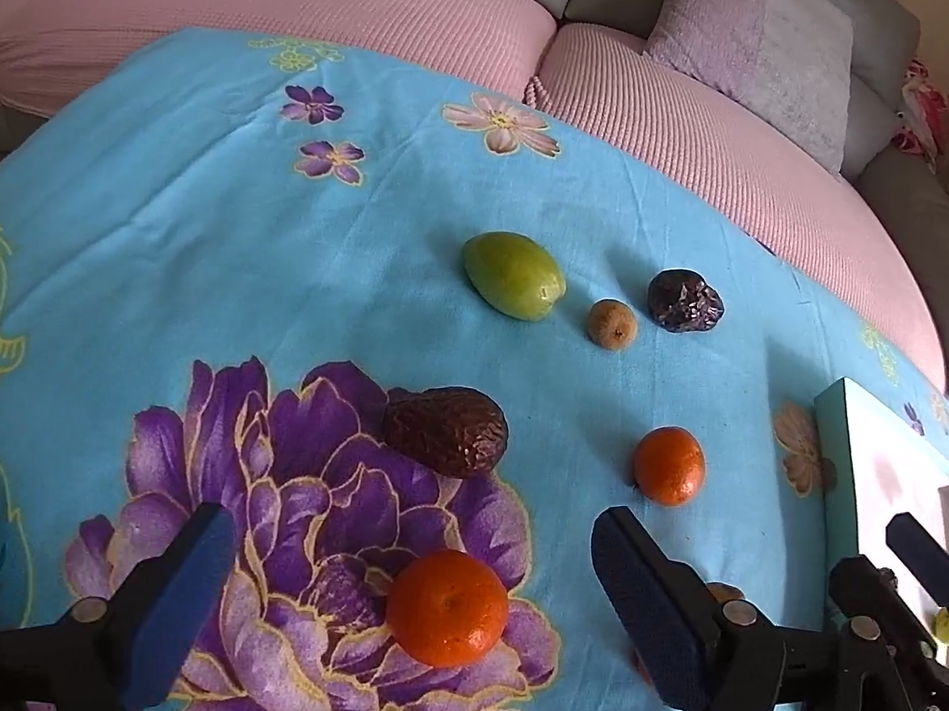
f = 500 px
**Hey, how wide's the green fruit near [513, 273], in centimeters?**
roughly 5.0 cm

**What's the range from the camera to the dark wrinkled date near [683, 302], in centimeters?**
About 23.7 cm from the camera.

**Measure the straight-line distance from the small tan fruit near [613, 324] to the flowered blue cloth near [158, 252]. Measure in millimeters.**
That's roughly 218 mm.

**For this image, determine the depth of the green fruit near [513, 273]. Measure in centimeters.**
21.9 cm or so.

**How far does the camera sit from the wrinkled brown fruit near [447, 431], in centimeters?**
Looks like 16.5 cm.

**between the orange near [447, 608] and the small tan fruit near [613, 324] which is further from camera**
The small tan fruit is the more distant one.

